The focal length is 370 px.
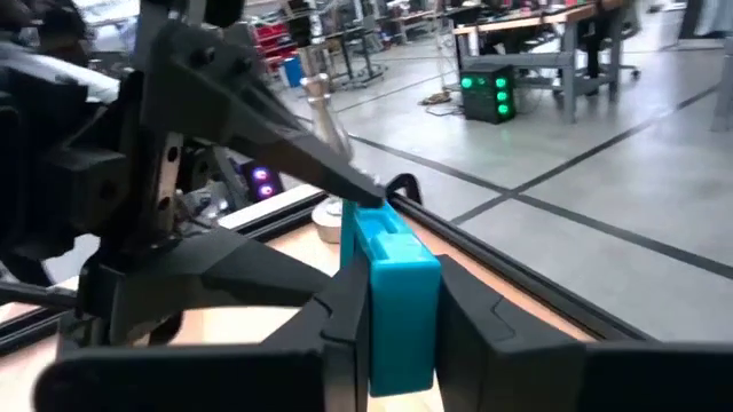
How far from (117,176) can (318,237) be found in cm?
50.8

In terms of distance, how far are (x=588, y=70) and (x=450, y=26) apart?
1396 millimetres

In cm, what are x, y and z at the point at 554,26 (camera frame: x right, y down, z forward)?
(150.7, -139.7, 292.5)

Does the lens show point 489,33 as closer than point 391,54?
Yes

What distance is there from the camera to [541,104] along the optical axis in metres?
3.58

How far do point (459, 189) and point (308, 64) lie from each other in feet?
6.84

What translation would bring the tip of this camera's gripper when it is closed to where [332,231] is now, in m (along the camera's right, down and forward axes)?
(-0.061, 0.027, 0.481)

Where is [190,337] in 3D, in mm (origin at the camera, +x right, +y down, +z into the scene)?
(-224, 173, 477)

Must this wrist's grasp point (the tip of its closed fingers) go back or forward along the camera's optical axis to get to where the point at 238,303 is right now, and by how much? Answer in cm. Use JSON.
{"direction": "forward", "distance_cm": 2.4}

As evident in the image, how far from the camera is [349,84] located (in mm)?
6623

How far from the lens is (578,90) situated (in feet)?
10.07

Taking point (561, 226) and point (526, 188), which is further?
point (526, 188)

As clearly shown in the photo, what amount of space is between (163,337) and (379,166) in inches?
118.63

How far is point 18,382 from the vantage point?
0.48 m

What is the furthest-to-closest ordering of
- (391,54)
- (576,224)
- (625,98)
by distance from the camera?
(391,54), (625,98), (576,224)

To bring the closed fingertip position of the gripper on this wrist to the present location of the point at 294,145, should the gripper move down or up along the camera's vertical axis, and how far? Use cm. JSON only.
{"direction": "up", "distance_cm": 3.6}

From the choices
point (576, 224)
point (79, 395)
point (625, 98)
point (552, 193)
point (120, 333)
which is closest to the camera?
point (79, 395)

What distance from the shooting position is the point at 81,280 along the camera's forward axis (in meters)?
0.13

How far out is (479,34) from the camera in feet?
11.78

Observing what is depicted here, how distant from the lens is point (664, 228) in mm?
1683

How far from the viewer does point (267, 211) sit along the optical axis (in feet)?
2.41

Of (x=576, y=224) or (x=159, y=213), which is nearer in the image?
(x=159, y=213)

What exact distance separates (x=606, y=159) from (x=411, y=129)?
188.5 cm

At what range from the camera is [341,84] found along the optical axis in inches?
261.69

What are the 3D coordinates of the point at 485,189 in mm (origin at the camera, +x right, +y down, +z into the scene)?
(778, -90, 2405)

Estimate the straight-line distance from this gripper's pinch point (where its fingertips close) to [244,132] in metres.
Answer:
0.06

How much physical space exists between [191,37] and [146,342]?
0.398 ft
